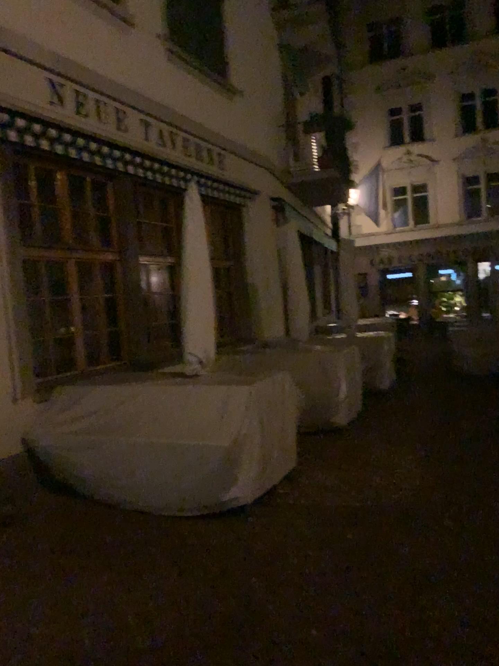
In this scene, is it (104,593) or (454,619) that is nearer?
(454,619)

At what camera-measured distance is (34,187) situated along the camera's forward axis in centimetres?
454

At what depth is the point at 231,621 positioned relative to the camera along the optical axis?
2607mm

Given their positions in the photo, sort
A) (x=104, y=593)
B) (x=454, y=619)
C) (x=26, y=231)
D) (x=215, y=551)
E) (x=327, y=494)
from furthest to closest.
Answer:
(x=26, y=231) → (x=327, y=494) → (x=215, y=551) → (x=104, y=593) → (x=454, y=619)

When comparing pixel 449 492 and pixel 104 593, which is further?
pixel 449 492

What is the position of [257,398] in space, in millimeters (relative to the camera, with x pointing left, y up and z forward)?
(-65, -524, 4008)

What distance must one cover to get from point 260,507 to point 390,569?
114cm

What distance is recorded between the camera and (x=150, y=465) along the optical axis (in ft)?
12.3

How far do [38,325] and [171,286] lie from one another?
1198 millimetres

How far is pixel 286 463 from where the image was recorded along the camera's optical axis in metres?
4.55

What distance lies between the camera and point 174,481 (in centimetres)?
372

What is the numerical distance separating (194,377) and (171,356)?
688mm

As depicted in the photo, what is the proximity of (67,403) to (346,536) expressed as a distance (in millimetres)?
2312

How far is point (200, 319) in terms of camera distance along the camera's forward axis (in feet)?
14.4

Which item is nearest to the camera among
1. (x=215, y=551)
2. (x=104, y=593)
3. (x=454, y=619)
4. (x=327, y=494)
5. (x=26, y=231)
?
(x=454, y=619)

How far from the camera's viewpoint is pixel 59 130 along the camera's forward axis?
4590 mm

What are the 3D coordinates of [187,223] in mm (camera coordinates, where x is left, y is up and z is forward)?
(469, 780, 4230)

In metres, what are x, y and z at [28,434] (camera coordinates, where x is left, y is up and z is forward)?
(1.71, -0.84, 4.29)

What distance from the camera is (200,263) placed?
169 inches

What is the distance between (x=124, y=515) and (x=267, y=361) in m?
1.74

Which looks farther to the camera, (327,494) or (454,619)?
(327,494)

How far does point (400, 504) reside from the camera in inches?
157

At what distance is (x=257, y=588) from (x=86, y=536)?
1.28 meters
